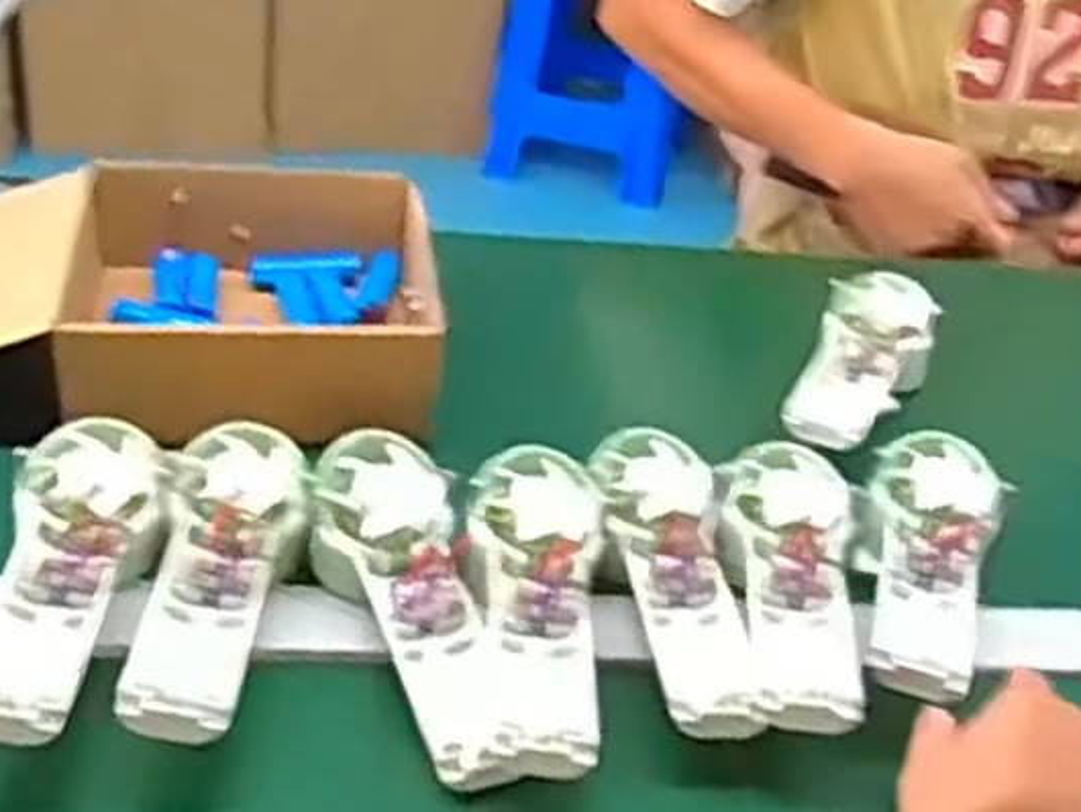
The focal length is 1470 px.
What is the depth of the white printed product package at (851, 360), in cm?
85.6
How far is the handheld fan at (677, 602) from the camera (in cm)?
67.6
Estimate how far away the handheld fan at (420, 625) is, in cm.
65.1
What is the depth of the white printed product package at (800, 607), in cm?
67.1
